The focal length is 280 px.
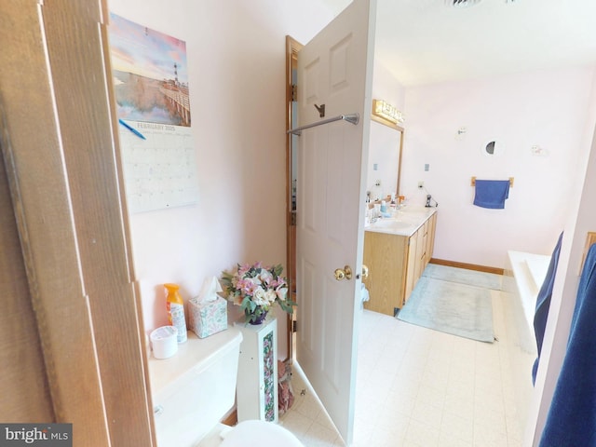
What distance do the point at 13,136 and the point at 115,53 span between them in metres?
0.89

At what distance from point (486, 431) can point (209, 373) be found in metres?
1.55

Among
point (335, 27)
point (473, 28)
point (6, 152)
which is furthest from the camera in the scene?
point (473, 28)

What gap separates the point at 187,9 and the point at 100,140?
112cm

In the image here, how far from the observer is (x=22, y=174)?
0.70ft

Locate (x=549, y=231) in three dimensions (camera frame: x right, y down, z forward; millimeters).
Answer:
(3054, 96, 3453)

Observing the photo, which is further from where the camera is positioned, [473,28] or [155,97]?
[473,28]

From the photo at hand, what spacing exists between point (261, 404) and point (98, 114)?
1.53 m

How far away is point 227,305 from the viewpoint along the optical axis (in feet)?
4.70

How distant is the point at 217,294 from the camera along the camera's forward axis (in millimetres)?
1247

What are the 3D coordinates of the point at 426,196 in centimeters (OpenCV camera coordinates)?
(183, -38, 404)

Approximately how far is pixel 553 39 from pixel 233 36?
9.17 ft

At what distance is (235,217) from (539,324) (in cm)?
140

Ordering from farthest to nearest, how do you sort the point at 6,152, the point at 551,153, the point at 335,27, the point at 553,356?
1. the point at 551,153
2. the point at 335,27
3. the point at 553,356
4. the point at 6,152

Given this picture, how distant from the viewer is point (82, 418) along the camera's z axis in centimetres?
26

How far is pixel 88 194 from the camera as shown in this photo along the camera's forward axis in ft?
0.81

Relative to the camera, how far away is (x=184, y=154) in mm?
1119

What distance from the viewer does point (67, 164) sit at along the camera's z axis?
0.23 m

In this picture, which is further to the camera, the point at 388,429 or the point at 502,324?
the point at 502,324

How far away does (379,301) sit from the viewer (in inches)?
110

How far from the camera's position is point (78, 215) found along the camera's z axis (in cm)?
24

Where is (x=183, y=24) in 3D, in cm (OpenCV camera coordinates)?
(-43, -74, 106)

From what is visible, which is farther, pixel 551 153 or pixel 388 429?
pixel 551 153
